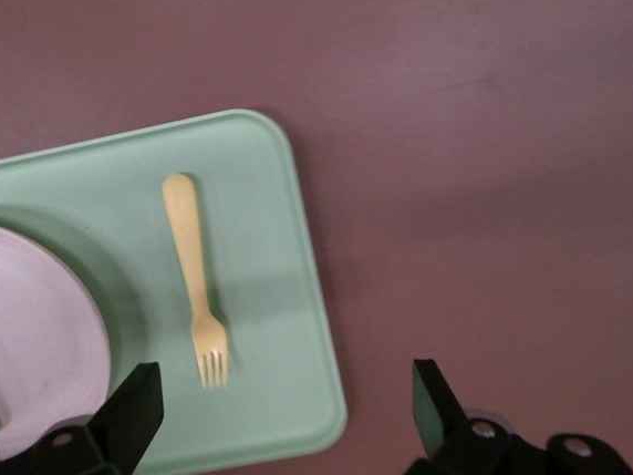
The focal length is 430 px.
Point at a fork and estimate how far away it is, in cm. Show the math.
Position in the image: (194, 276)
Endpoints: (176, 174), (220, 386)
Size in the image = sqrt((220 - 176)^2 + (386 - 174)^2) = 217 px
True size: about 16.5 cm
Distance = focal length * true size / size in the image = 430 * 16.5 / 217 = 32.7 cm
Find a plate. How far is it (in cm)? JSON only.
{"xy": [13, 331], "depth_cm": 31.6}
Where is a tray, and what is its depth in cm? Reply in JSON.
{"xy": [279, 276], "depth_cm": 30.9}
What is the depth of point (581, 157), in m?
0.293
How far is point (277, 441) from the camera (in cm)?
33.7
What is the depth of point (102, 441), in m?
0.111
